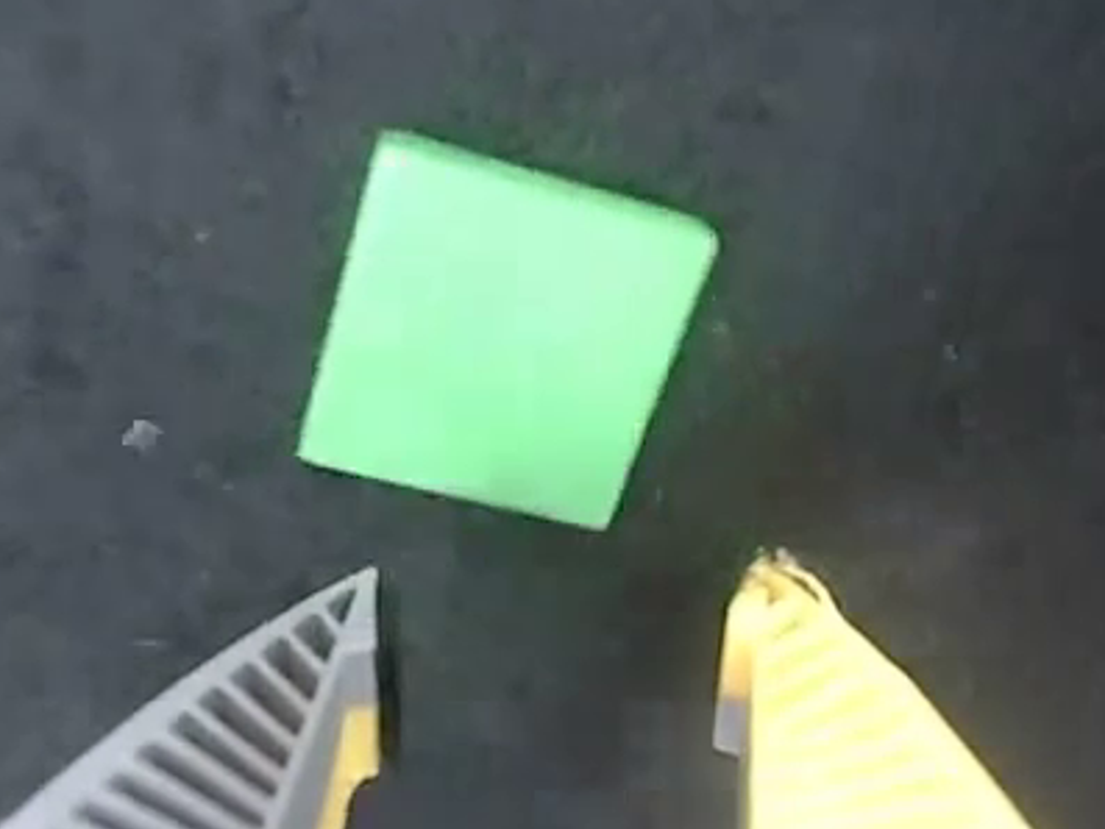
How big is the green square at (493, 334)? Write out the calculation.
Real span ≈ 3.5 cm
Endpoints: (334, 292), (665, 380)
Span in the image = √((665 − 334)² + (380 − 292)²) = 342 px
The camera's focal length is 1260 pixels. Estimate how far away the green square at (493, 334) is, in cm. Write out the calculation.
Distance = focal length × real span ÷ span in the image = 1260 × 3.5 ÷ 342 = 12.9 cm
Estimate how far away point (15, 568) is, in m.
0.15
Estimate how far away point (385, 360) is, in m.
0.13
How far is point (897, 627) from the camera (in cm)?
15.6
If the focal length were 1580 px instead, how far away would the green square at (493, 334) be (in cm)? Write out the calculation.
Distance = focal length × real span ÷ span in the image = 1580 × 3.5 ÷ 342 = 16.2 cm
